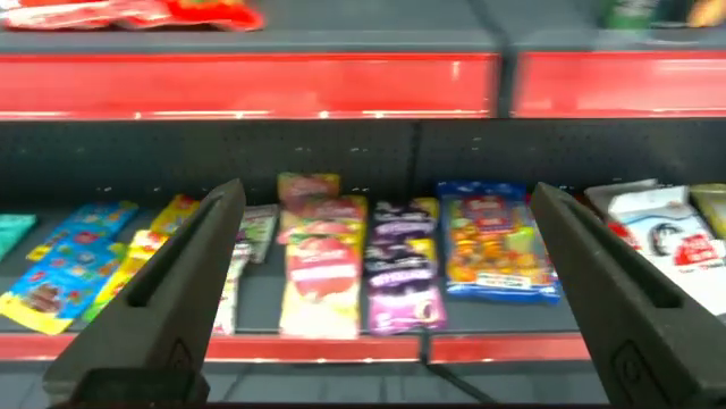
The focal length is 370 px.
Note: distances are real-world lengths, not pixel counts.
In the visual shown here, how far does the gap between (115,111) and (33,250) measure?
1.825ft

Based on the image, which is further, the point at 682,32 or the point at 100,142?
the point at 100,142

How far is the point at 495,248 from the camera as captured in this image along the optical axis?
593 millimetres

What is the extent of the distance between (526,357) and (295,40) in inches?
20.91

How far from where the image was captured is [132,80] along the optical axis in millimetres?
238

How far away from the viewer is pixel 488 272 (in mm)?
566

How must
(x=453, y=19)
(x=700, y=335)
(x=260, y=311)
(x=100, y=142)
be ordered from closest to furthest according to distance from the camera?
(x=700, y=335)
(x=453, y=19)
(x=260, y=311)
(x=100, y=142)

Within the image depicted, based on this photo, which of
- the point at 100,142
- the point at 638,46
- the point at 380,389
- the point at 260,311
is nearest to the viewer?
the point at 638,46

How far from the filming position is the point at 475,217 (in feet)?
2.061

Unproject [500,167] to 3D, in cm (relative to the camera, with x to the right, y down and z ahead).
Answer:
(25.3, -8.4, 68.1)

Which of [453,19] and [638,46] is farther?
[453,19]

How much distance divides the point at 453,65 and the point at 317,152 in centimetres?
44.5

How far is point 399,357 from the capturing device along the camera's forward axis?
0.543 m

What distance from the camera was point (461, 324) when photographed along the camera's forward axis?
1.773 feet

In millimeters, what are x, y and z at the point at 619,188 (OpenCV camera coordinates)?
(475, -47, 685)

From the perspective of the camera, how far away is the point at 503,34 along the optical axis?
244 mm

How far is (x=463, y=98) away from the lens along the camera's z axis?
23.9 cm

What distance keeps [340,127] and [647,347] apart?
58.3cm

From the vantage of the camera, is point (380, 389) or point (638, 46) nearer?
point (638, 46)

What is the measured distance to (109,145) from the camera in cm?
64.3

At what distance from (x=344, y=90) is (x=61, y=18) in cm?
20.1

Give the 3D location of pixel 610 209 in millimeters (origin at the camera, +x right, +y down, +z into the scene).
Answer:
(417, -7, 624)
